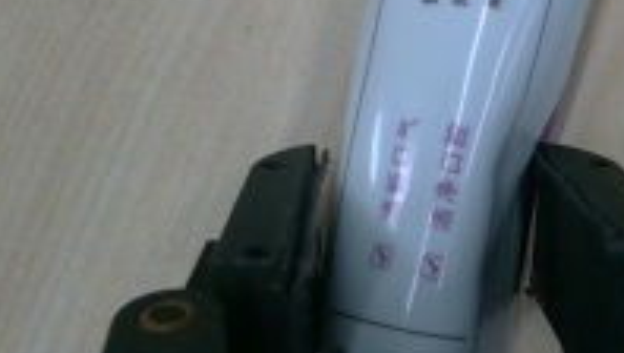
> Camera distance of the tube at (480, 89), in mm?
about 77 mm
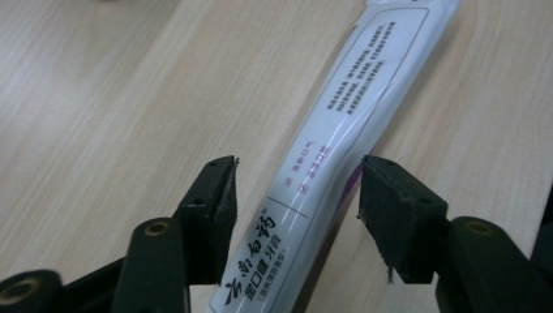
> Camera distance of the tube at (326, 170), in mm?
about 106 mm
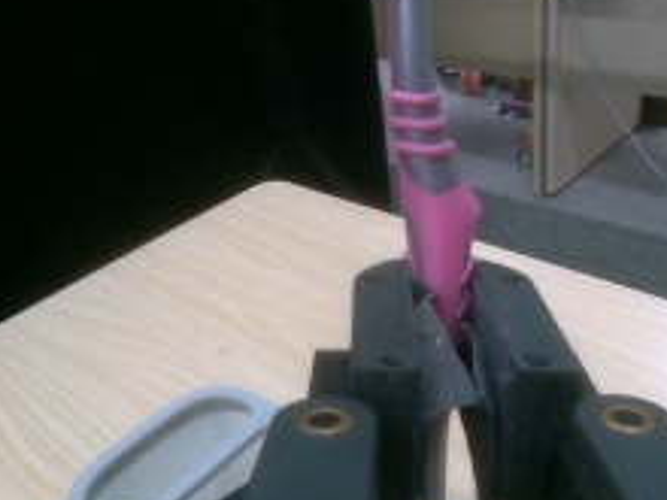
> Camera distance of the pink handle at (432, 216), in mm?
about 96 mm
